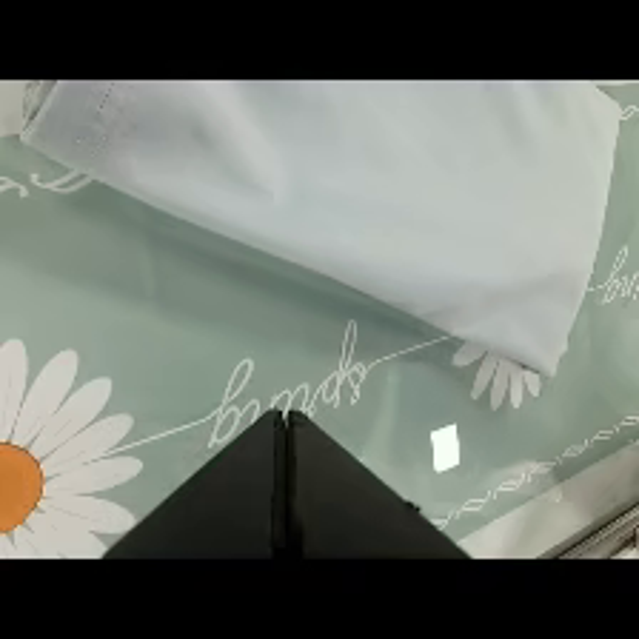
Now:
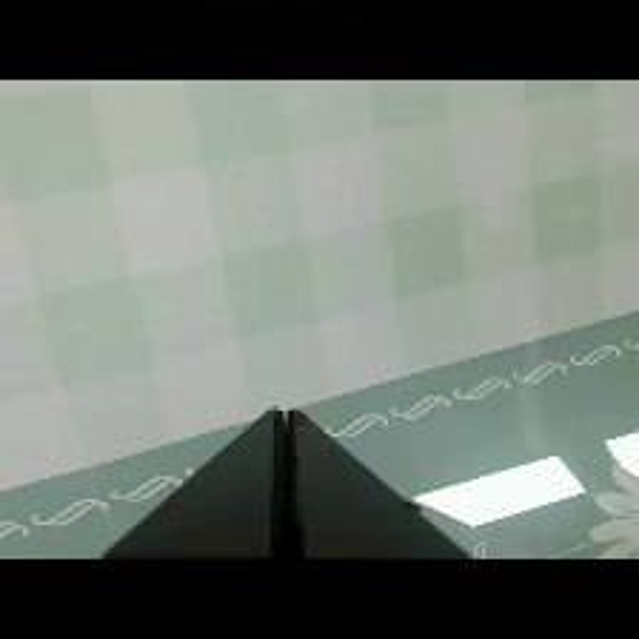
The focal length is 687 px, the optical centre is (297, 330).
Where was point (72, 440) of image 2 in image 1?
out of view
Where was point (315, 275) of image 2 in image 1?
out of view
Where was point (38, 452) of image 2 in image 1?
out of view
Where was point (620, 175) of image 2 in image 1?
out of view
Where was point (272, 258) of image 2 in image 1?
out of view
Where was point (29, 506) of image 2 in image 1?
out of view
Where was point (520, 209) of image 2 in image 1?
out of view
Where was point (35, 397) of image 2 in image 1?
out of view
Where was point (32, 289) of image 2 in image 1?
out of view
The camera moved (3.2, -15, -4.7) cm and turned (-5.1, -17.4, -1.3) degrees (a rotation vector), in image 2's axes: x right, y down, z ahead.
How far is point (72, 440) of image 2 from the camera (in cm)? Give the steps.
Match in image 1: out of view, so can't triangulate
Depth by eye ≈ 29.7 cm
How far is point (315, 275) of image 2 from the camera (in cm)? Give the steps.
Match in image 1: out of view, so can't triangulate
Depth by eye ≈ 31.3 cm
